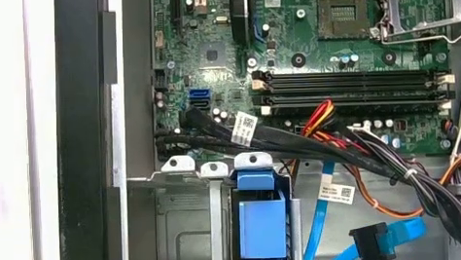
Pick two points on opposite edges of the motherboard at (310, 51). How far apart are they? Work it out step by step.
True size ~ 24.2 cm
Edges: (155, 51), (447, 51)
Apparent size = 447 - 155 = 292 px
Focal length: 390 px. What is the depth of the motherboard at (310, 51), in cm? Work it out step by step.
Distance from the camera = focal length * true size / apparent size = 390 * 24.2 / 292 = 32.3 cm
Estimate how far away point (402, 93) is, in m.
0.311
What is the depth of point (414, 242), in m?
0.331
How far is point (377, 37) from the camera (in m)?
0.317
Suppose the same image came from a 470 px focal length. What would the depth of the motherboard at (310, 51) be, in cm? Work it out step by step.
Distance from the camera = focal length * true size / apparent size = 470 * 24.2 / 292 = 39.0 cm
